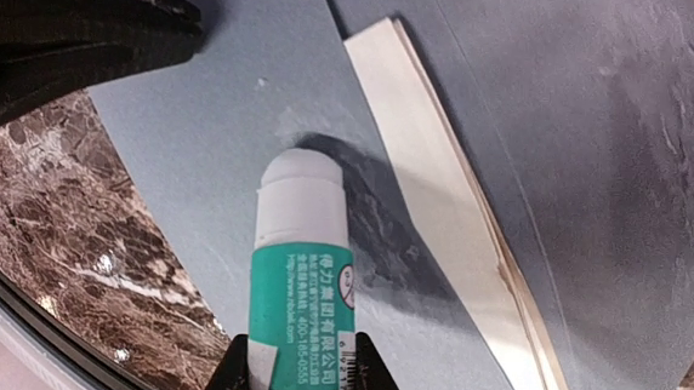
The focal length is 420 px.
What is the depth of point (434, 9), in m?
0.082
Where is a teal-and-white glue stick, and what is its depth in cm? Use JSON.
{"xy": [301, 321], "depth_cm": 7.5}
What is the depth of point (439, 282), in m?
0.101
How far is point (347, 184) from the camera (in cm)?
10.3
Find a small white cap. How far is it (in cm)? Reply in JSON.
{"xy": [301, 208], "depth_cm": 8.9}
